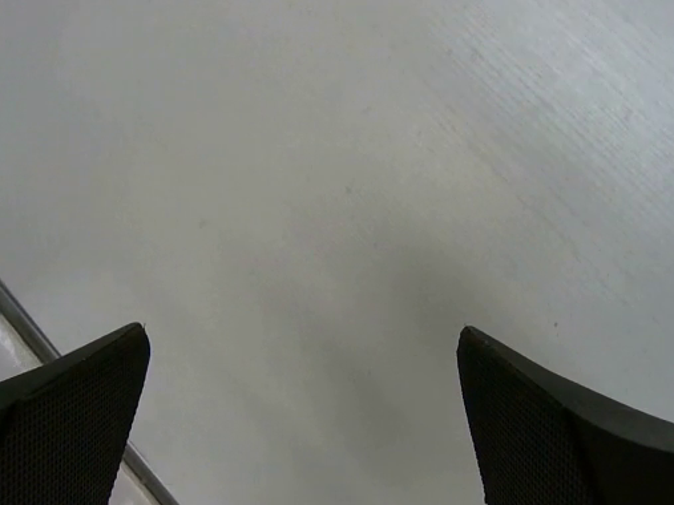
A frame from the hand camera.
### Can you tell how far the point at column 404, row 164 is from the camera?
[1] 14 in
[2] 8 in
1

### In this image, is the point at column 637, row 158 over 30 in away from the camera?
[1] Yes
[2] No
2

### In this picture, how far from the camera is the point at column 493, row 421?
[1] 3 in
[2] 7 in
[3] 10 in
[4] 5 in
4

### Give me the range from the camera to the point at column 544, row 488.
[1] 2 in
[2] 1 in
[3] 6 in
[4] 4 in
4

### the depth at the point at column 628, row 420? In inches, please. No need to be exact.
3 in

